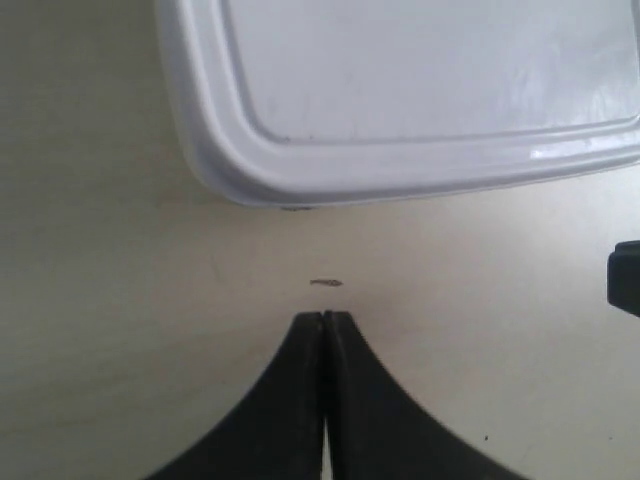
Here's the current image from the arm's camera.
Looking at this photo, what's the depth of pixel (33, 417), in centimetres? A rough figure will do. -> Roughly 16 cm.
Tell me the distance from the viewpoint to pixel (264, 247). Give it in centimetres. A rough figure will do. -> Roughly 19 cm.
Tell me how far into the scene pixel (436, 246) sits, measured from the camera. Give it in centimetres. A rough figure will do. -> Roughly 22 cm.
